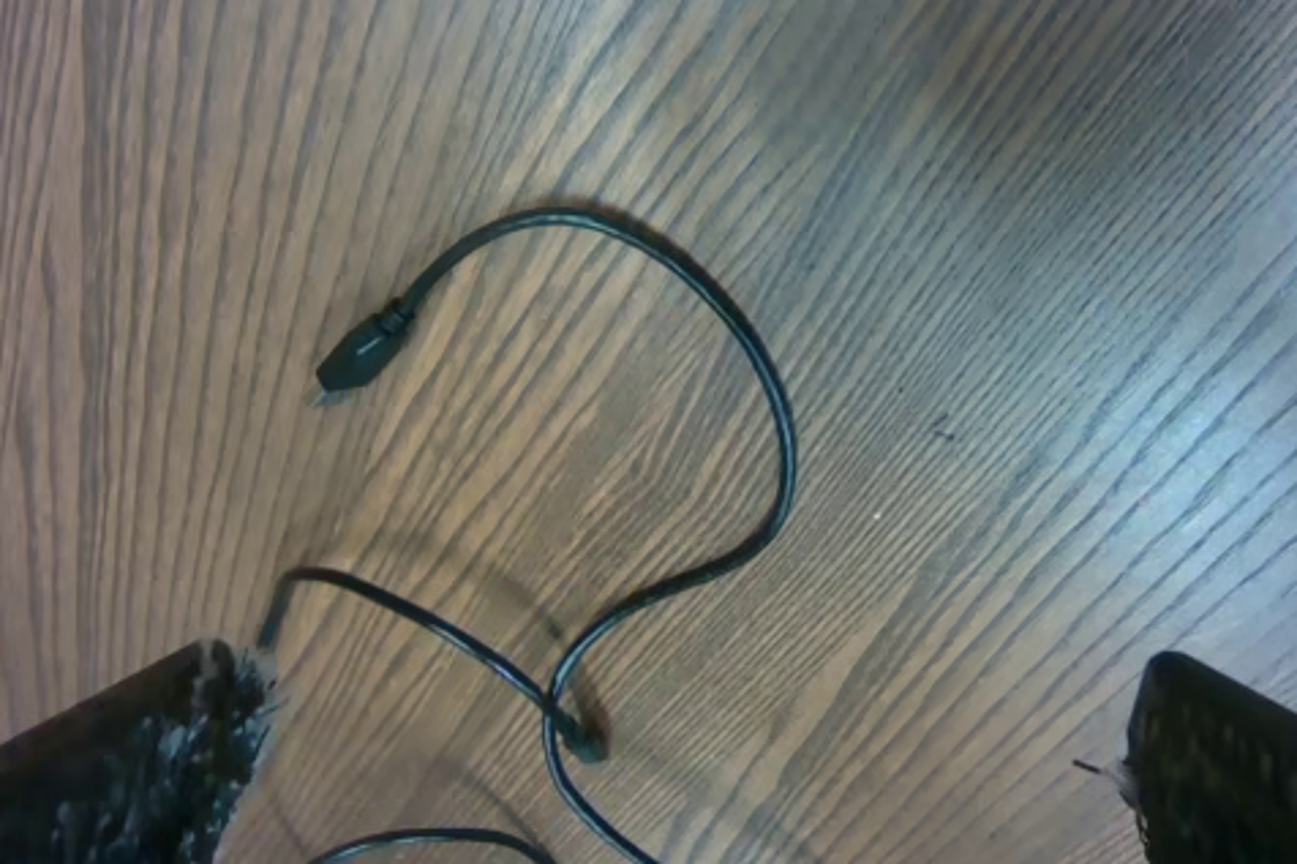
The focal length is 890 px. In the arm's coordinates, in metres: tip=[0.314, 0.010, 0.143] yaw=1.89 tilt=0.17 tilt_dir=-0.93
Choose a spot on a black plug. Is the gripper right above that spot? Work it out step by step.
Black plug: pixel (366, 350)
Spot straight below the gripper: (804, 231)
Error right in the image ~ -0.132 m
Error up in the image ~ -0.045 m
Image right, in the arm's axes = (cos(yaw), sin(yaw)) = (cos(1.89), sin(1.89)) = (-0.314, 0.949)
Image up, in the arm's axes = (-sin(yaw), cos(yaw)) = (-0.949, -0.314)
Move = error right * image right + error up * image up = -0.132 * (-0.314, 0.949) + (-0.045) * (-0.949, -0.314) = (0.084, -0.111) m
New position = tip + move = (0.314, 0.010) + (0.084, -0.111) = (0.398, -0.101) m
Distance to move = sqrt(0.084**2 + (-0.111)**2) = 0.139 m
Lined up (within 0.02 m)? 0.139 >= 0.02, so no
